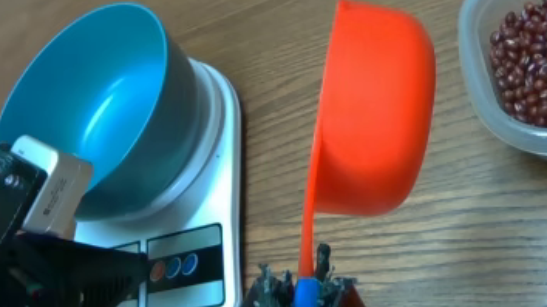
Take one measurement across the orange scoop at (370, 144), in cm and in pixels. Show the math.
Actual size ~ 2.8 cm
Opposite edges: (313, 136), (423, 153)
Size in pixels = sqrt((423 - 313)**2 + (153 - 136)**2) = 111 px
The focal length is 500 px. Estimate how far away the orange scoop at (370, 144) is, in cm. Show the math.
Distance from the camera = focal length * actual size / size in pixels = 500 * 2.8 / 111 = 12.6 cm
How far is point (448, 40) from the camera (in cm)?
35.9
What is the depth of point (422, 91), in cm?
12.5
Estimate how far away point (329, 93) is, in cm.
12.2
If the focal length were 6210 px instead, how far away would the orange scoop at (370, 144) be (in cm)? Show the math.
Distance from the camera = focal length * actual size / size in pixels = 6210 * 2.8 / 111 = 156.6 cm
